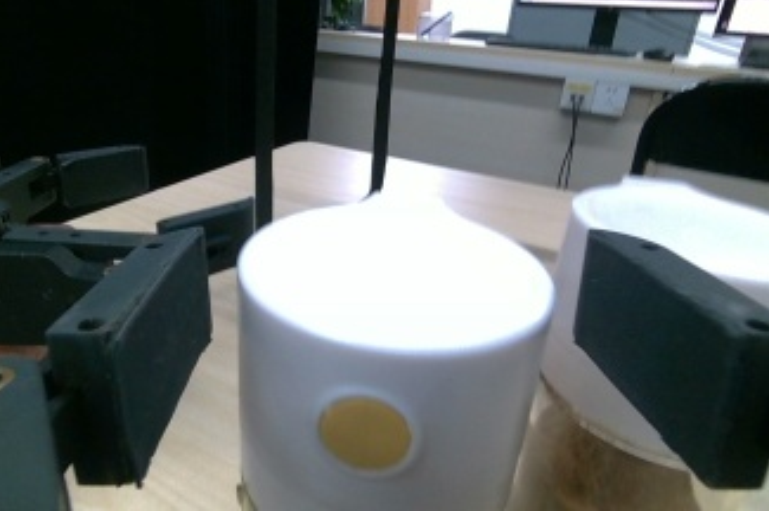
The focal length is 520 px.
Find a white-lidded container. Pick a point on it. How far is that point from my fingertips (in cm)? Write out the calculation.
Where the fingertips would meet: pixel (386, 255), depth ≈ 11.2 cm
White-lidded container: pixel (398, 301), depth ≈ 8.4 cm
Forward = object depth - fingertip depth = 8.4 - 11.2 = -2.8 cm
Right of the fingertips ≈ 0.0 cm
Down from the fingertips ≈ 0.6 cm
Distance = √(forward² + right² + down²) = √((-2.8)² + 0.0² + 0.6²) = 2.9 cm
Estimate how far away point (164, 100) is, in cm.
153.9
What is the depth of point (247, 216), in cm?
18.6
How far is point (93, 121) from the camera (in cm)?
135.3
